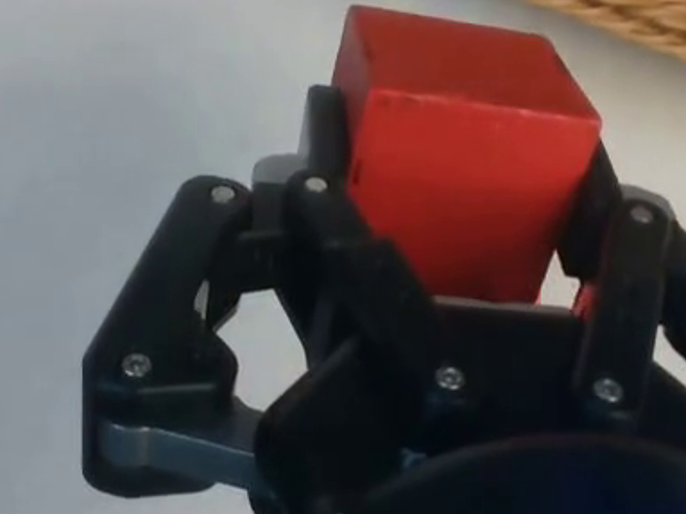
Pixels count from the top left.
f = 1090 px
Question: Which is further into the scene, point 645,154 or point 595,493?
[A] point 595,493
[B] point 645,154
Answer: [B]

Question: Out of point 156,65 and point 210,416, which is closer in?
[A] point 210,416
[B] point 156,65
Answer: [A]

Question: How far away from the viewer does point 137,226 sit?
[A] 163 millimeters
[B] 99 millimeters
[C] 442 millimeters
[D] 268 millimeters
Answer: [C]

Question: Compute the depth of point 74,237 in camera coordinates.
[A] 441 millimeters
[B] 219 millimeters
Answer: [A]

